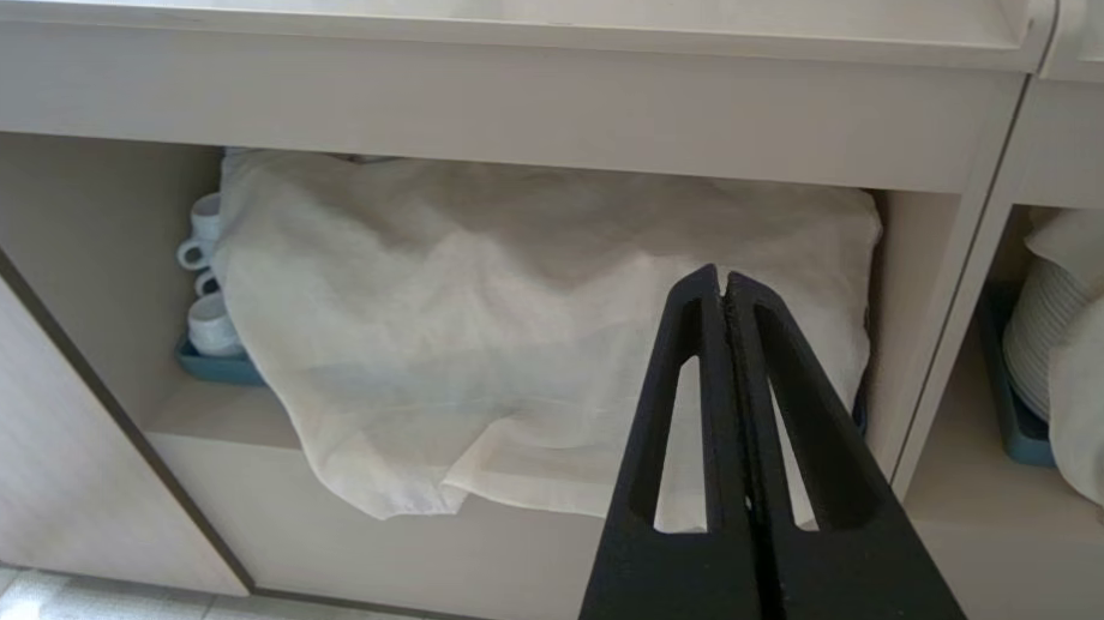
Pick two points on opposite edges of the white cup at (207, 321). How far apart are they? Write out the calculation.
Real size ≈ 7.2 cm
Endpoints: (198, 298), (221, 356)
Size in the image = √((221 - 198)² + (356 - 298)²) = 62 px
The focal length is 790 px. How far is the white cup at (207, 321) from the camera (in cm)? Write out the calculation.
Depth = focal length · real size / size in the image = 790 · 7.2 / 62 = 91.7 cm
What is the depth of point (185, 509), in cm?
95.8
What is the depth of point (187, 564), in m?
1.063
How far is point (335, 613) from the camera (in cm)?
113.1
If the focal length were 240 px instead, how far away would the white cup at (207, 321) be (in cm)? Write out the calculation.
Depth = focal length · real size / size in the image = 240 · 7.2 / 62 = 27.9 cm
